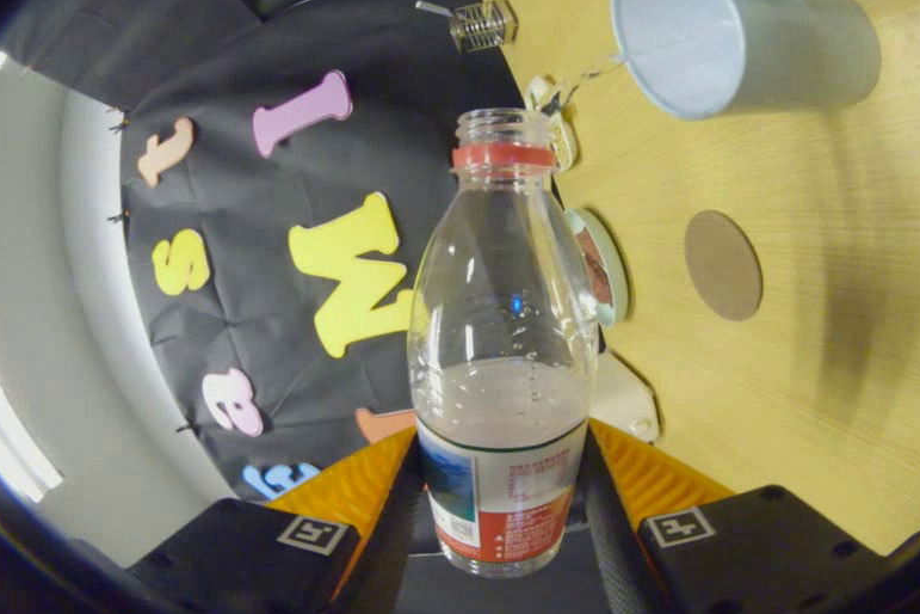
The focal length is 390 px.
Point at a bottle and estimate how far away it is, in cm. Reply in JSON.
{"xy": [502, 351], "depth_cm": 10.1}
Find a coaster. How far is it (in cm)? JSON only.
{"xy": [723, 265], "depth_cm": 26.8}
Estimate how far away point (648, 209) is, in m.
0.365
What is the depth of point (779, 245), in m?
0.198
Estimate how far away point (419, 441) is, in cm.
12.6
